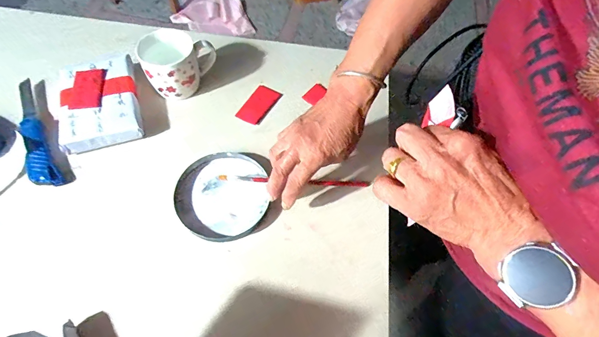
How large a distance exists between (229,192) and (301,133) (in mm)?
140

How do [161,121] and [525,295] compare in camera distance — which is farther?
[161,121]

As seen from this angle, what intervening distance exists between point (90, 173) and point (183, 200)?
0.476ft

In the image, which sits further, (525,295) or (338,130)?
(338,130)

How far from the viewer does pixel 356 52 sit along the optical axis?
0.38 m

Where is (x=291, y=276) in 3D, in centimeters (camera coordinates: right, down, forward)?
(-1.0, 13.5, 42.5)

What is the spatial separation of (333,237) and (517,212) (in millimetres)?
245

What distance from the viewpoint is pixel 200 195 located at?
46.9cm

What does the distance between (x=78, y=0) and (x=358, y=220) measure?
6.624ft

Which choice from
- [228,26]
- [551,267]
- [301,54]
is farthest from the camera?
[228,26]

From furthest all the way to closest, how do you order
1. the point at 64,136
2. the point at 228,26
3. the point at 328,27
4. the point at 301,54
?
the point at 328,27 → the point at 228,26 → the point at 301,54 → the point at 64,136

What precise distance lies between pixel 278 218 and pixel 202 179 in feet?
0.40

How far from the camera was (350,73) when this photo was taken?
14.79 inches

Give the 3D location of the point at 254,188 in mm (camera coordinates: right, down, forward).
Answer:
(-61, 27, 462)

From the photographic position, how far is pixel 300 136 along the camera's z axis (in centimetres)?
39.8

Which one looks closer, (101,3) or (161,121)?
(161,121)

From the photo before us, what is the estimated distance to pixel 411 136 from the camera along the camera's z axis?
27.7cm

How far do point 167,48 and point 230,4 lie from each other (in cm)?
127.3

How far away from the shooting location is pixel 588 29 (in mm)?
202

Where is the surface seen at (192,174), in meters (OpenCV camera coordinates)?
(-0.150, 0.008, 0.475)

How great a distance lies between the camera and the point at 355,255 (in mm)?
440

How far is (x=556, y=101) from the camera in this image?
0.20 meters

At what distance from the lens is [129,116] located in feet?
1.62
